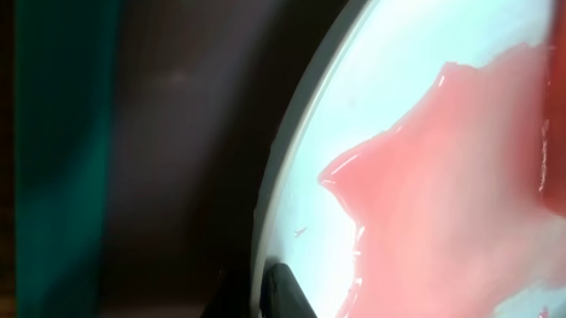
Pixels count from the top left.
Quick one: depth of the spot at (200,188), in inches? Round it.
3 inches.

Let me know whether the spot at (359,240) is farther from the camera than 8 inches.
No.

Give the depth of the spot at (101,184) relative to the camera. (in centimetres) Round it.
7 centimetres.

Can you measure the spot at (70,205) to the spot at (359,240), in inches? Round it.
3 inches.

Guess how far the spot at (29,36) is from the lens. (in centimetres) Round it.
6 centimetres.

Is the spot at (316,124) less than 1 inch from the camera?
No.

